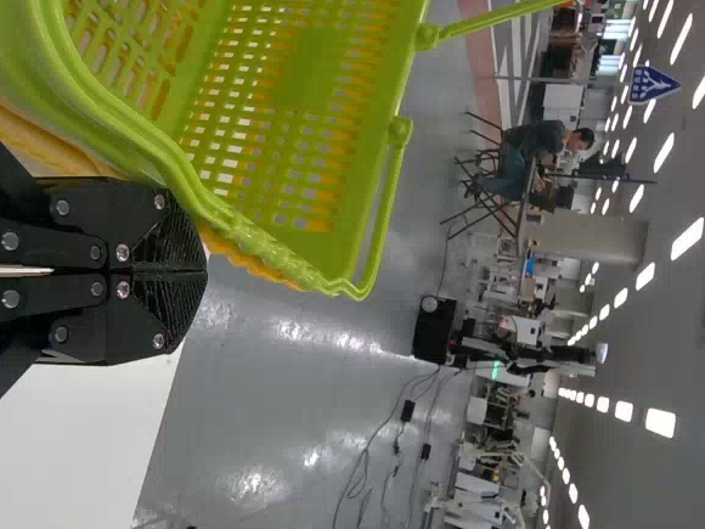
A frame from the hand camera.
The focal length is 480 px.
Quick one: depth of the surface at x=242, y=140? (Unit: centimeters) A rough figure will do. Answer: About 38 centimeters.
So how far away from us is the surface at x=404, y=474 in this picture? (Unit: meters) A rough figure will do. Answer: About 4.96 meters.
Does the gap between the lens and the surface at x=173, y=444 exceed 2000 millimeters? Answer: Nope.
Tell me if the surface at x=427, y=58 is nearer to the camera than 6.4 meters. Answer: Yep.
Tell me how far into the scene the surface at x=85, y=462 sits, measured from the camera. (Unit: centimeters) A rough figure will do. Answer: About 42 centimeters.
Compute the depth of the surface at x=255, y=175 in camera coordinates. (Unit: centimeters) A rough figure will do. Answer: About 37 centimeters.
